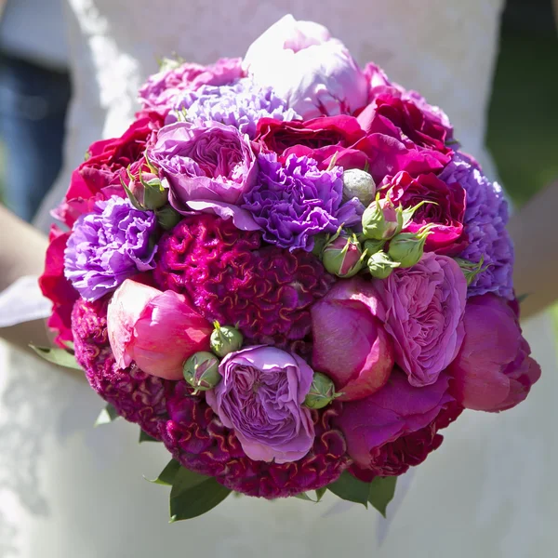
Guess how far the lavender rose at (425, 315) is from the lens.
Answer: 0.550 metres.
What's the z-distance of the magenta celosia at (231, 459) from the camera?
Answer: 0.568 metres.
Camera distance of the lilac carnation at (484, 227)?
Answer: 0.594 metres.
